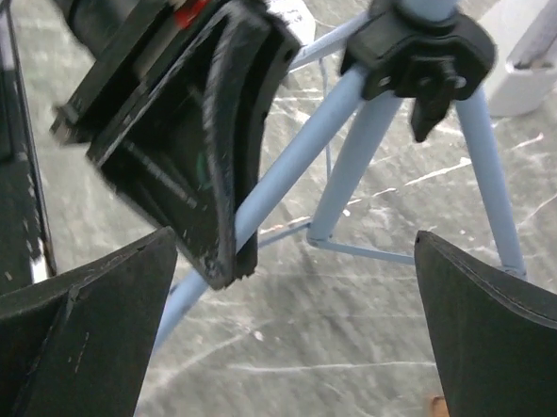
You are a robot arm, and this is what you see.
Input: If the black clamp slid sideways at a constant speed, which way, right or left, would get it out of the photo sooner?
Output: Right
Input: Which side of the gripper, from the camera's view, would an incorrect description put the black clamp on, left or right?
Output: Left
